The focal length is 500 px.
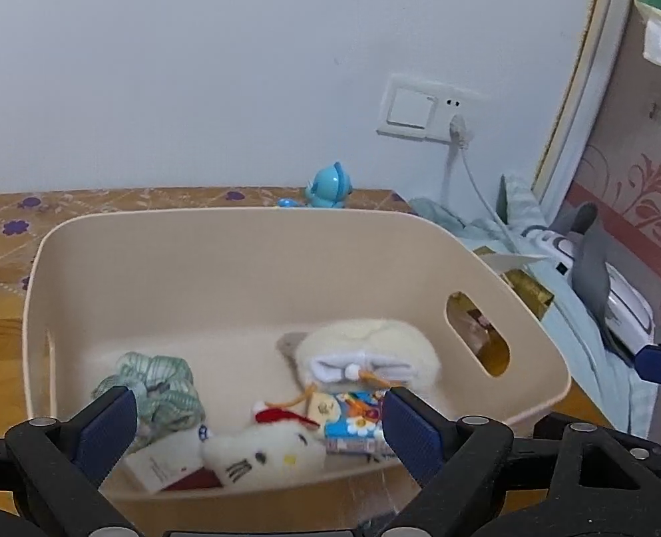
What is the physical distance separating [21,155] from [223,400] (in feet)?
1.249

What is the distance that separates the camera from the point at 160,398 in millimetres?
297

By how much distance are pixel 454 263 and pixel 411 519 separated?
323 millimetres

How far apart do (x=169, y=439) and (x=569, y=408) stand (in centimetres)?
36.2

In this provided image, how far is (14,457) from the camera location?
74 millimetres

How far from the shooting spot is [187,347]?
14.36 inches

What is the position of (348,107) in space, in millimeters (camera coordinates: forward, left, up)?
(637, -27, 213)

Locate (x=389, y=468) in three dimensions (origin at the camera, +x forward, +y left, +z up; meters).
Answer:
(0.192, -0.026, -0.081)

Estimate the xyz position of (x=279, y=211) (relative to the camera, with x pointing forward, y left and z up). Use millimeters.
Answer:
(345, 35, 40)

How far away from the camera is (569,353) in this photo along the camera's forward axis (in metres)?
0.511

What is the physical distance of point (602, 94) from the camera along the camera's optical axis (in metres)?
0.756

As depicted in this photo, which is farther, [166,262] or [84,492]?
[166,262]

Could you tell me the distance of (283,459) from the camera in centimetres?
26.7

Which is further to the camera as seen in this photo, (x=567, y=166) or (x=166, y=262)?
(x=567, y=166)

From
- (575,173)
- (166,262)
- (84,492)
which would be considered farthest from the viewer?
(575,173)

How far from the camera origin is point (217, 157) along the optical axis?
596 mm

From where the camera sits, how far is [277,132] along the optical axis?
0.614 metres

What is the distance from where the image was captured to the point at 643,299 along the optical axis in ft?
2.333

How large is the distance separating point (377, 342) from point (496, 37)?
561 millimetres

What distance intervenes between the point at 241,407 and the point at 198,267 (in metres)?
0.103

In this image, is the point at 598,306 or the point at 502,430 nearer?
the point at 502,430

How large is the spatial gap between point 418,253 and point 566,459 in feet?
1.054

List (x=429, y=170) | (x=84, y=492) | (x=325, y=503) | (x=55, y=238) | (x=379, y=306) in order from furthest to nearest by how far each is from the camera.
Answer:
1. (x=429, y=170)
2. (x=379, y=306)
3. (x=55, y=238)
4. (x=325, y=503)
5. (x=84, y=492)
